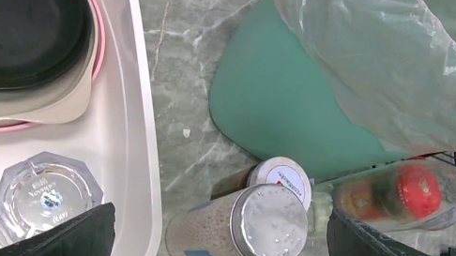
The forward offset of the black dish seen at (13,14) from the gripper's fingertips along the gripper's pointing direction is 22 centimeters.
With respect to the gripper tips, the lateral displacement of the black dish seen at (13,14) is 19 centimeters left.
